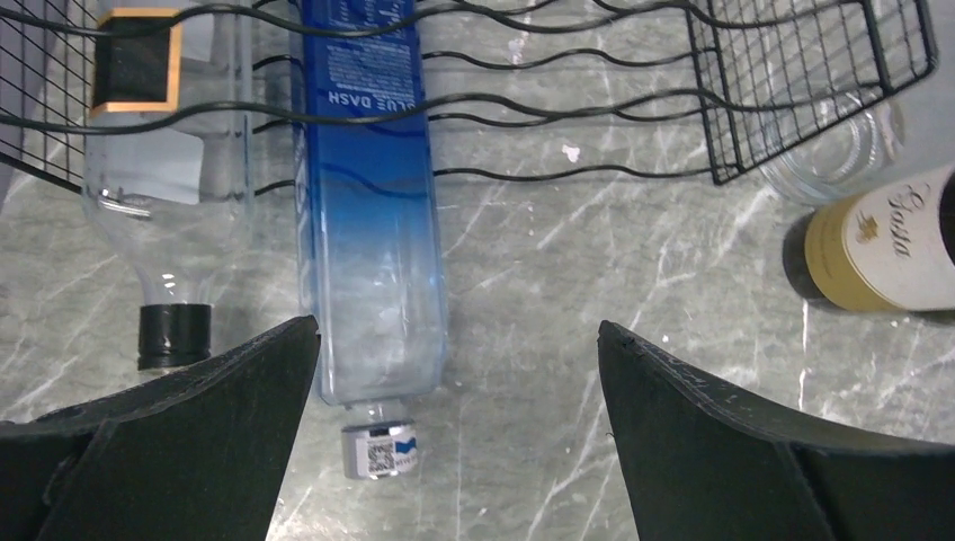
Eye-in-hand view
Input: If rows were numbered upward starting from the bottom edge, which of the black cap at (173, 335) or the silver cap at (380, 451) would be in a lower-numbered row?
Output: The silver cap
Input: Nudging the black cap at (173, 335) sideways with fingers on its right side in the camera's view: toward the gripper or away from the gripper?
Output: Away from the gripper
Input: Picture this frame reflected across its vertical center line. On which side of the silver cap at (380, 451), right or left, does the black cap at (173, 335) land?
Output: Right
